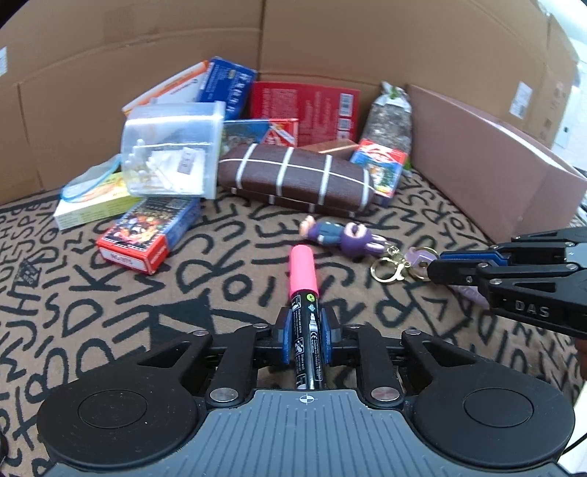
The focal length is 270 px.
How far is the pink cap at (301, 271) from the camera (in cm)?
17.0
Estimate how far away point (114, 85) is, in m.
0.225
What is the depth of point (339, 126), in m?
0.329
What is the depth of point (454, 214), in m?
0.305
